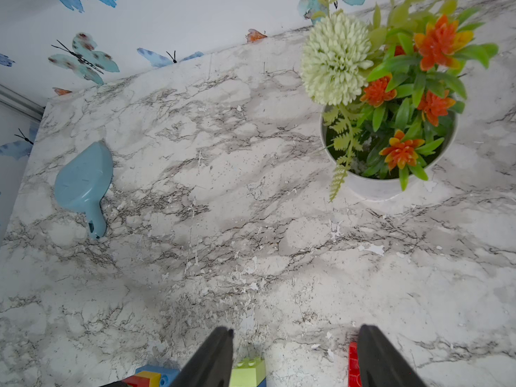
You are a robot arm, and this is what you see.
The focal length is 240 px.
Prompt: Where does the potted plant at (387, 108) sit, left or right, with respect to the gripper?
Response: right

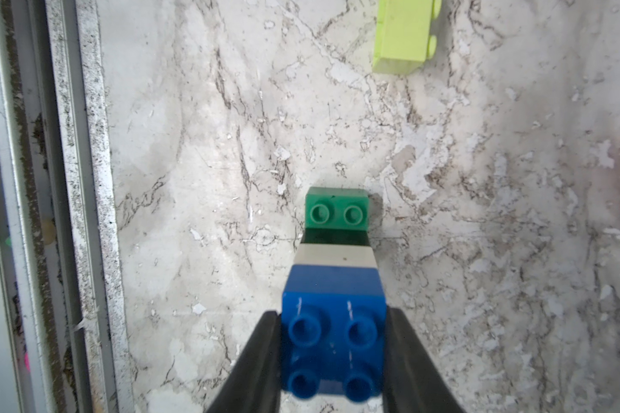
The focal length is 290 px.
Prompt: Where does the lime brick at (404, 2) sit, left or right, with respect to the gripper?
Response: right

